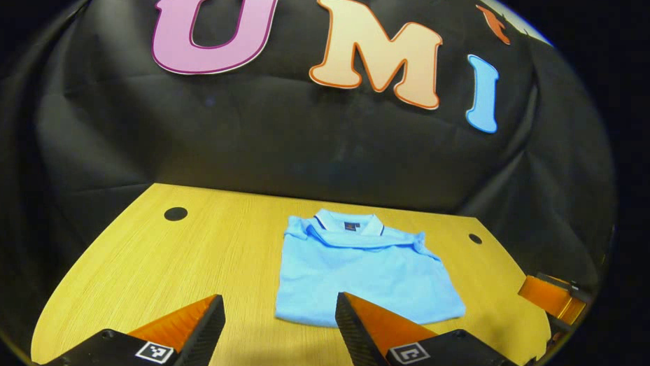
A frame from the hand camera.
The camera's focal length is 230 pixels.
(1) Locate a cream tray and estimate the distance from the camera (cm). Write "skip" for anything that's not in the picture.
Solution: skip
(2) Give me the range from the camera to point <207, 248>.
Solution: 31.5 cm.
(3) If you measured from the camera, would point <446, 228> or point <361, 348> be closer?
Solution: Point <361, 348>.
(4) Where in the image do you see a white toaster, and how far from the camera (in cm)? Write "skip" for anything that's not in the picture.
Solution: skip
(5) Find a wooden table and give the pixel. Write "skip" for anything that's not in the picture.
Solution: <200, 265>
